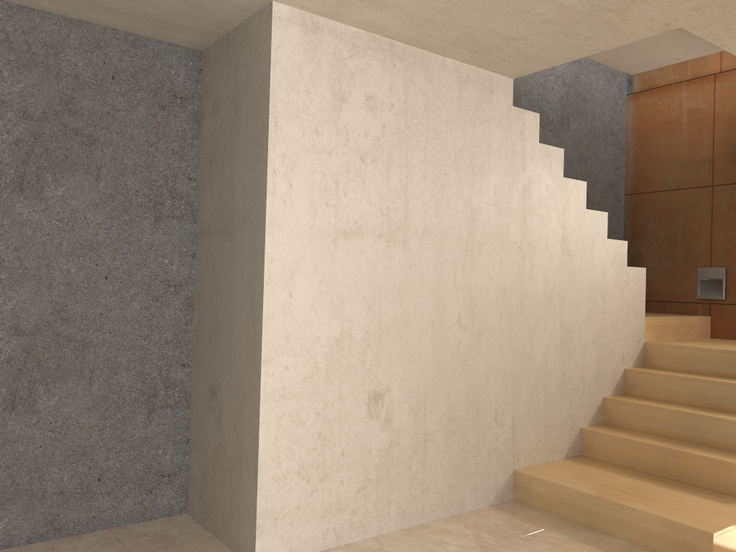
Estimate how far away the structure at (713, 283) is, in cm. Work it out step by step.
Endpoints: (711, 267), (711, 299)
Actual span ≈ 26.6 cm
Span in the image = 299 − 267 = 32 px
Focal length ≈ 640 px
Distance = focal length × actual span ÷ span in the image = 640 × 26.6 ÷ 32 = 532.0 cm
